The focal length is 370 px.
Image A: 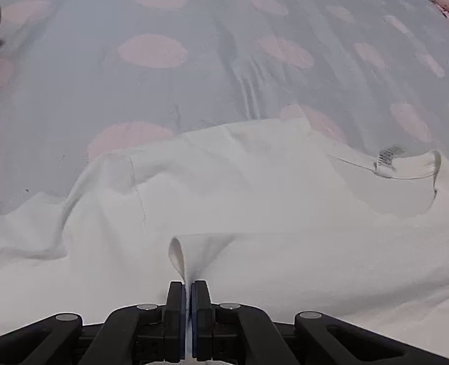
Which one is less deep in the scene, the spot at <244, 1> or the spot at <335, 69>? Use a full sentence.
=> In the comparison between the spot at <244, 1> and the spot at <335, 69>, the closer to the camera is the spot at <335, 69>.
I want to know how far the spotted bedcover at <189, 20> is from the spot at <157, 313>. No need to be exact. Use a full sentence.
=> Taking depth into account, the spotted bedcover at <189, 20> and the spot at <157, 313> are 40 cm apart.
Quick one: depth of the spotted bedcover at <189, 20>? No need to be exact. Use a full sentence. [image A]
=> The range from the camera to the spotted bedcover at <189, 20> is 43 cm.
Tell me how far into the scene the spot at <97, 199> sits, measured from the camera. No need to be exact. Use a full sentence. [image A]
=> The camera is separated from the spot at <97, 199> by 22 cm.
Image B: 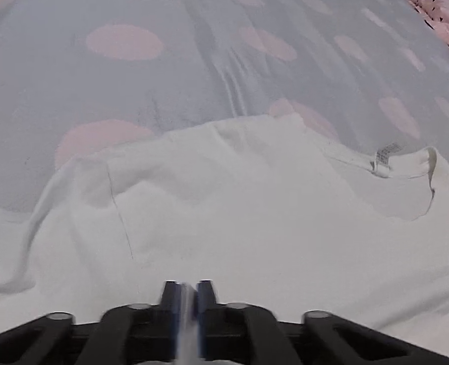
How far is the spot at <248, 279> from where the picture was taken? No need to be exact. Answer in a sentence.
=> The distance from the camera to the spot at <248, 279> comes out to 19 cm.
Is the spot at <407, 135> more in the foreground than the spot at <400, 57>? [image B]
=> yep
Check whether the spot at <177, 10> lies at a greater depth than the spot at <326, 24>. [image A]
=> nope
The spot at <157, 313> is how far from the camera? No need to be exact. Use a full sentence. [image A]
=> Measured from the camera, the spot at <157, 313> is 10 cm away.
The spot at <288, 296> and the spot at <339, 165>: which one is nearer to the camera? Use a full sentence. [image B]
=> Checking the spot at <288, 296> against the spot at <339, 165>, the one with less depth is the spot at <288, 296>.
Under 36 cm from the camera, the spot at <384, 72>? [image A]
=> nope
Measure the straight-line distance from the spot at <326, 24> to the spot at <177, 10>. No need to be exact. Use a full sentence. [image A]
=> The Euclidean distance from the spot at <326, 24> to the spot at <177, 10> measures 24 cm.
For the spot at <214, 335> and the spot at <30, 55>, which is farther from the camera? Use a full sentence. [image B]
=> Looking at the spot at <214, 335> and the spot at <30, 55>, the one further back is the spot at <30, 55>.
